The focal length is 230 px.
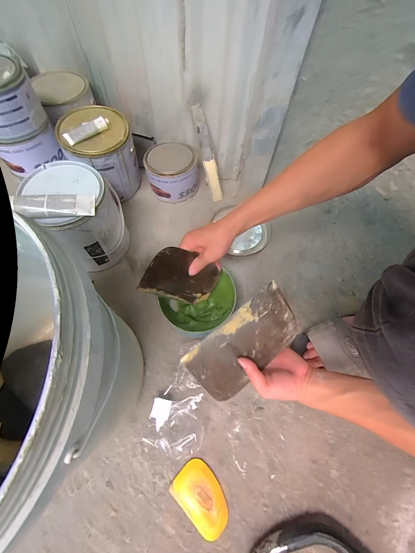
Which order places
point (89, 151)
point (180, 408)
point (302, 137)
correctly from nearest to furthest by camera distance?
point (180, 408) < point (89, 151) < point (302, 137)

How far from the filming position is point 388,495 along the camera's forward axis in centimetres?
39.7

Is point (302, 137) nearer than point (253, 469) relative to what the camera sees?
No

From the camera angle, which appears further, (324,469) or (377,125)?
(324,469)

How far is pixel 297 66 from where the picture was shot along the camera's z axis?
15.10 inches

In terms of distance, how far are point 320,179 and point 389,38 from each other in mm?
1445

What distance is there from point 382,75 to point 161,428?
4.854ft

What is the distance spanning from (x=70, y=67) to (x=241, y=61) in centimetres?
47.4

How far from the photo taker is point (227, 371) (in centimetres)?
36.6

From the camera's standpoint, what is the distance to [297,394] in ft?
1.15

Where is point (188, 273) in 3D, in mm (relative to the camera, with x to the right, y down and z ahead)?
(-36, -6, 453)

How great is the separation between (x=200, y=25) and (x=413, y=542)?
94.7 cm

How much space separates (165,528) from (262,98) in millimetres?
768

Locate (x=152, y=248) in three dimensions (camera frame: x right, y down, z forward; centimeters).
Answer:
(-13.7, -7.0, 58.6)

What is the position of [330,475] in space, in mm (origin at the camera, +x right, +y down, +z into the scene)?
(214, 345, 405)

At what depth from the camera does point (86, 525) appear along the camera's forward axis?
37.5 centimetres

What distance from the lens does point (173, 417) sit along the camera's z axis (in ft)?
1.41

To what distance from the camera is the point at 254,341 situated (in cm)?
37.6

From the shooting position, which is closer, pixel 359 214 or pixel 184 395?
pixel 184 395

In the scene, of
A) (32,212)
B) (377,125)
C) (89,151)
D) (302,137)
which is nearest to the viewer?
(377,125)

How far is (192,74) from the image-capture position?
484 mm

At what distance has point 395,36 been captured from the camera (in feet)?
3.70

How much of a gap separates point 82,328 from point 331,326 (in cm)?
44.5
